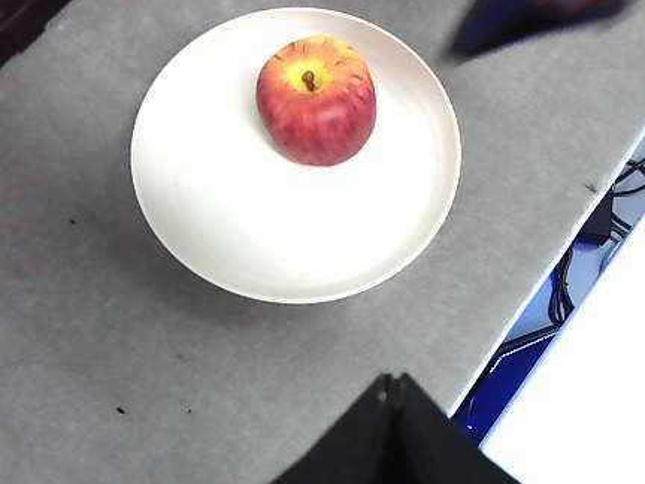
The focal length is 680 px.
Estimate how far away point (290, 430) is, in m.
0.392
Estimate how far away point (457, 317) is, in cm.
41.7
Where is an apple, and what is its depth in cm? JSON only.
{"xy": [314, 85], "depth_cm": 40.7}
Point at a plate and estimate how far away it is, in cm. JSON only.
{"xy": [278, 229], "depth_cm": 42.1}
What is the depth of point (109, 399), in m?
0.393
